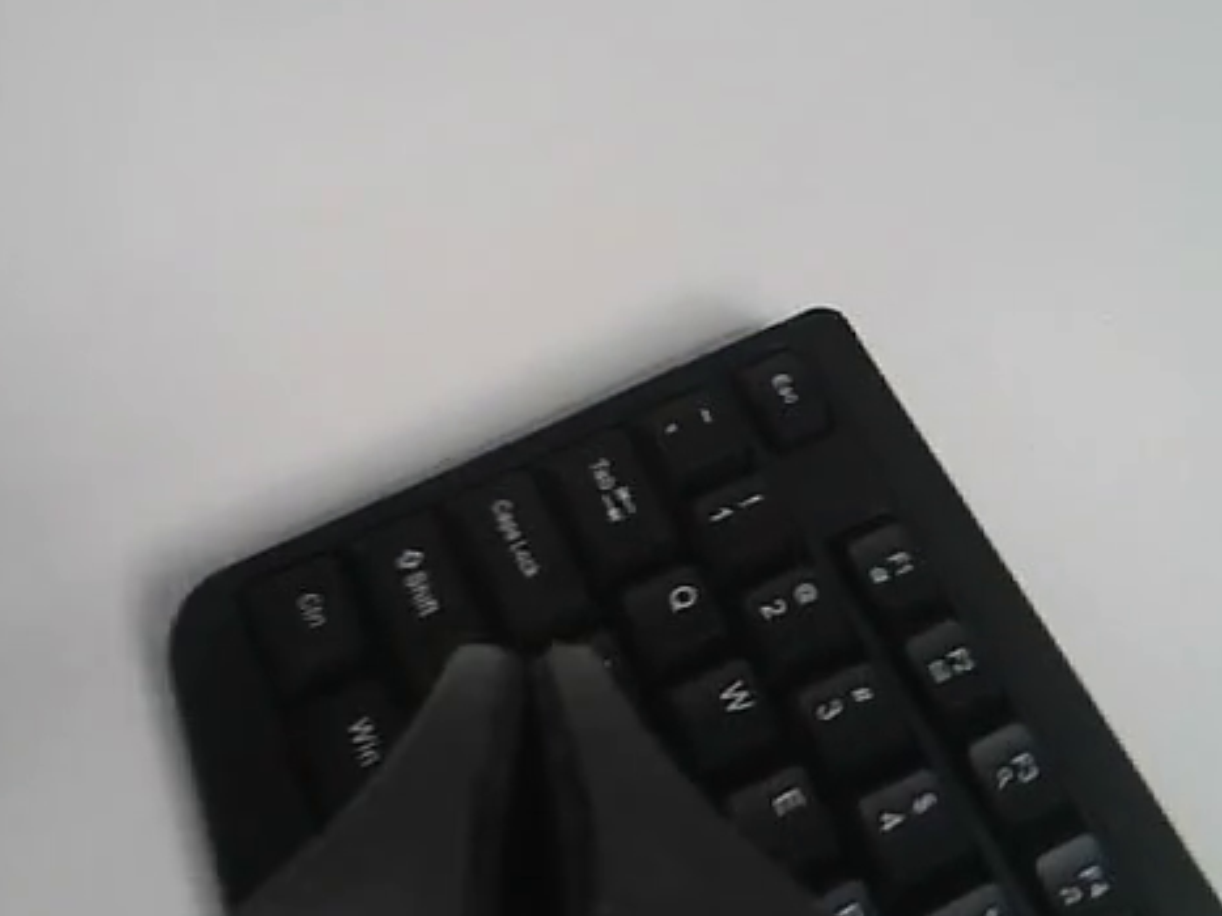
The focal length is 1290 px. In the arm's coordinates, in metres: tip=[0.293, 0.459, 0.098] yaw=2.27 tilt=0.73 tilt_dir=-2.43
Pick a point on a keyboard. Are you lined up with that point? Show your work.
Keyboard: pixel (851, 655)
Spot straight below the gripper: (510, 877)
Gap right in the picture ≈ 0.057 m
Gap up in the picture ≈ 0.035 m
Picture right, in the arm's axes = (cos(yaw), sin(yaw)) = (cos(2.27), sin(2.27)) = (-0.644, 0.765)
Picture up, in the arm's axes = (-sin(yaw), cos(yaw)) = (-0.765, -0.644)
Move = gap right × picture right + gap up × picture up = 0.057 × (-0.644, 0.765) + 0.035 × (-0.765, -0.644) = (-0.063, 0.021) m
Goal = tip + move = (0.293, 0.459) + (-0.063, 0.021) = (0.230, 0.480) m
Length of the move = √((-0.063)² + 0.021²) = 0.066 m
Lined up (within 0.02 m)? 0.066 ≥ 0.02, so no
